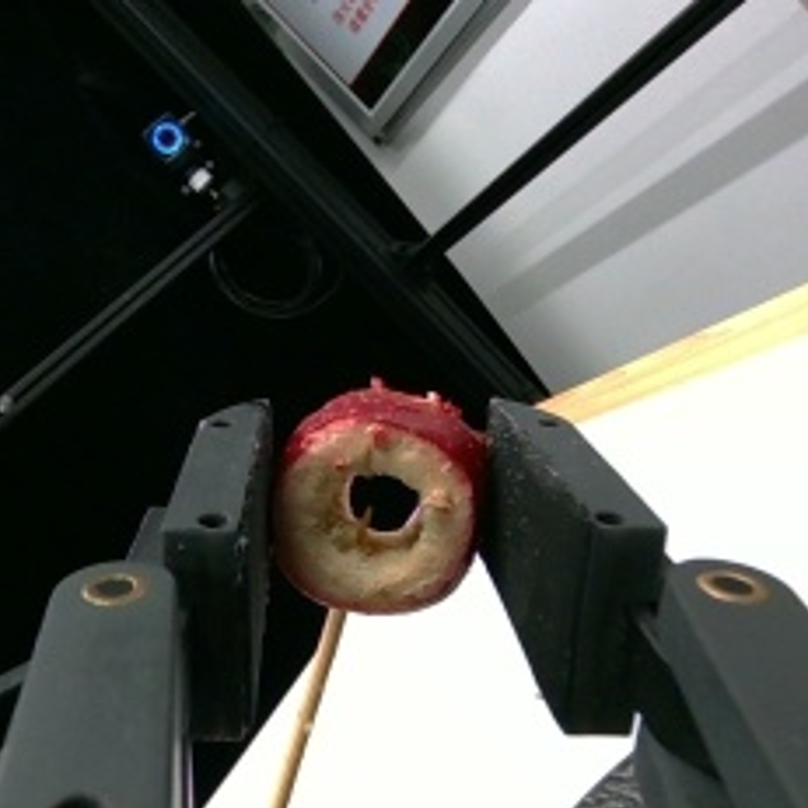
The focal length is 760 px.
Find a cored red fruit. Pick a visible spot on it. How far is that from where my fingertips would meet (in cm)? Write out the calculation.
Where the fingertips would meet: pixel (380, 463), depth ≈ 11.2 cm
Cored red fruit: pixel (379, 431), depth ≈ 8.2 cm
Forward = object depth - fingertip depth = 8.2 - 11.2 = -3.0 cm
Right of the fingertips ≈ -0.2 cm
Down from the fingertips ≈ -0.5 cm
Distance = sqrt(forward^2 + right^2 + down^2) = sqrt((-3.0)^2 + (-0.2)^2 + (-0.5)^2) = 3.0 cm
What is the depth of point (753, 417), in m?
0.332
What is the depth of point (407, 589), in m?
0.088
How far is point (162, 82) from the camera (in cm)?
139.3
